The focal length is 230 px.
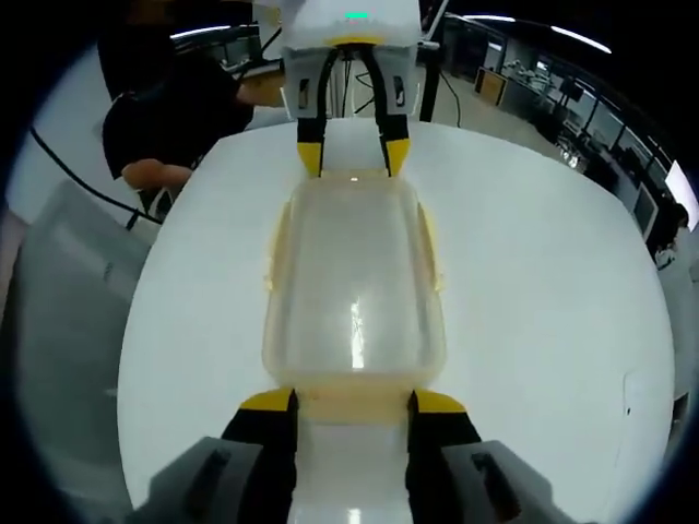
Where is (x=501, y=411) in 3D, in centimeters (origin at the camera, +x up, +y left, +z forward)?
(-9.2, -10.7, 11.7)

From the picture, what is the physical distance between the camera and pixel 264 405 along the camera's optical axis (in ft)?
0.276

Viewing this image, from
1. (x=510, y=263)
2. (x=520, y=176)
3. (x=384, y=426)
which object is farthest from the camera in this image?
(x=520, y=176)

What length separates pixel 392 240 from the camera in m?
0.161

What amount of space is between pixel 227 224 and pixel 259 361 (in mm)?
139

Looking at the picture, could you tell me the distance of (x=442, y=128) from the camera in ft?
0.991

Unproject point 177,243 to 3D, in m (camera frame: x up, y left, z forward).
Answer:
(0.038, 0.183, 0.191)

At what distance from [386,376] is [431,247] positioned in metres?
0.096

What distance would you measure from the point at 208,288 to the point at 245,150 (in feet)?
0.748

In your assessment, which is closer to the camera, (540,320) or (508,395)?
(508,395)

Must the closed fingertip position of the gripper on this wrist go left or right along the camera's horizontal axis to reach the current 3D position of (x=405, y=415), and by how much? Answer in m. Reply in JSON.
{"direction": "right", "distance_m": 0.019}

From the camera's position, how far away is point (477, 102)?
2.333 metres

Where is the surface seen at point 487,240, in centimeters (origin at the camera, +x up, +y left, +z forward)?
(3.7, -12.8, 18.5)

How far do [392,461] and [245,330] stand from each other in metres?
0.133

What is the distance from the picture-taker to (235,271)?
17.3cm

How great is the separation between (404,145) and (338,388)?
18.5 cm

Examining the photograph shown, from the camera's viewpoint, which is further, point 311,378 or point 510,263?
point 510,263

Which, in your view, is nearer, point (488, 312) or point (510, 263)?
point (488, 312)

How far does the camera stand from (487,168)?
247mm

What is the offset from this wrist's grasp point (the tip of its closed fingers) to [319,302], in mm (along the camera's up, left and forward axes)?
(41, 30, 11)

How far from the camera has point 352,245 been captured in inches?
6.26

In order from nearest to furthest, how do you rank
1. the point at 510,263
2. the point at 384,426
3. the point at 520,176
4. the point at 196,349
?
1. the point at 384,426
2. the point at 196,349
3. the point at 510,263
4. the point at 520,176

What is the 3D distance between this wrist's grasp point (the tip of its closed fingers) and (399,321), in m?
0.036

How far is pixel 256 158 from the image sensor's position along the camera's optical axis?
0.838 feet

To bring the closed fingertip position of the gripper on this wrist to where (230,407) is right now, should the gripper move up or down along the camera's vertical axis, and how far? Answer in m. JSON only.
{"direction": "down", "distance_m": 0.031}

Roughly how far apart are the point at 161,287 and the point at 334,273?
174mm

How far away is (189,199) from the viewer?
0.741 feet
